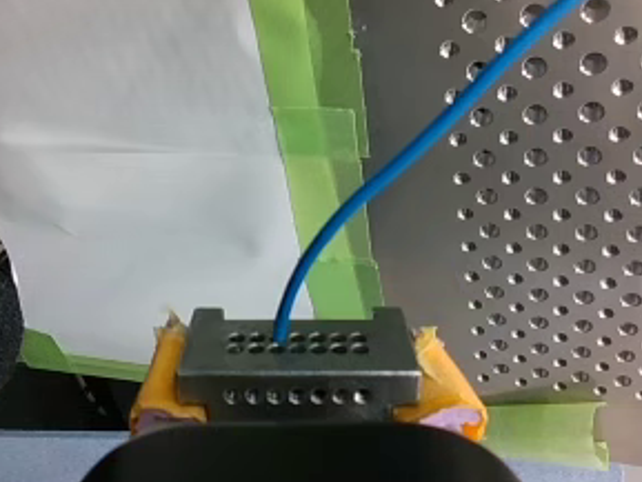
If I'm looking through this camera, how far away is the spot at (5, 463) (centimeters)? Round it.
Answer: Estimated at 52 centimeters.
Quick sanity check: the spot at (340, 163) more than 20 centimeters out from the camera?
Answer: yep
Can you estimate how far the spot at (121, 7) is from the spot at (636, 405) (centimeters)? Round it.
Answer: 33 centimeters or so.
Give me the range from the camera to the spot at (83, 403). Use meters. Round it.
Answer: I'd estimate 0.88 meters.
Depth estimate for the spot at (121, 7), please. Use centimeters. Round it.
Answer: 30 centimeters or so.
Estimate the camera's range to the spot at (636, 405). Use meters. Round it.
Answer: Maybe 0.37 meters.
